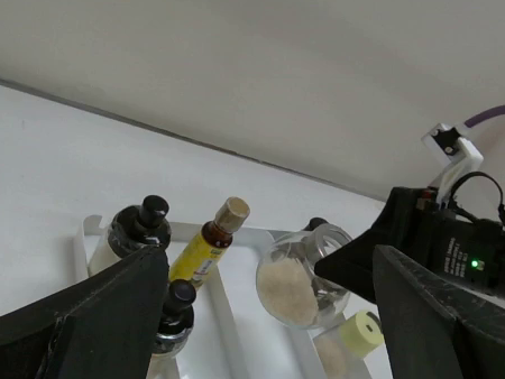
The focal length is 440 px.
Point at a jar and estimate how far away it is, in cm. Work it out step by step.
Position in the image: (301, 299)
Edge pixels: (302, 328), (304, 231)
Size in pixels = √((304 - 302)² + (328 - 231)²) = 97 px
True size ≈ 9.8 cm
Depth = focal length × true size / size in pixels = 440 × 9.8 / 97 = 44.5 cm
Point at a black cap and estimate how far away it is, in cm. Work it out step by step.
Position in the image: (154, 210)
Edge pixels: (145, 227), (160, 196)
Size in pixels = √((160 - 145)² + (227 - 196)²) = 34 px
True size ≈ 3.1 cm
Depth = focal length × true size / size in pixels = 440 × 3.1 / 34 = 40.1 cm
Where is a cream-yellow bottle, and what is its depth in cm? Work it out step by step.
Position in the image: (209, 245)
Edge pixels: (198, 234), (223, 252)
Size in pixels = √((223 - 198)² + (252 - 234)²) = 31 px
True size ≈ 3.4 cm
Depth = focal length × true size / size in pixels = 440 × 3.4 / 31 = 48.3 cm
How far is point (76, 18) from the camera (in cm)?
57.2
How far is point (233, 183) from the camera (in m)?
0.736
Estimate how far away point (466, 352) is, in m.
0.076
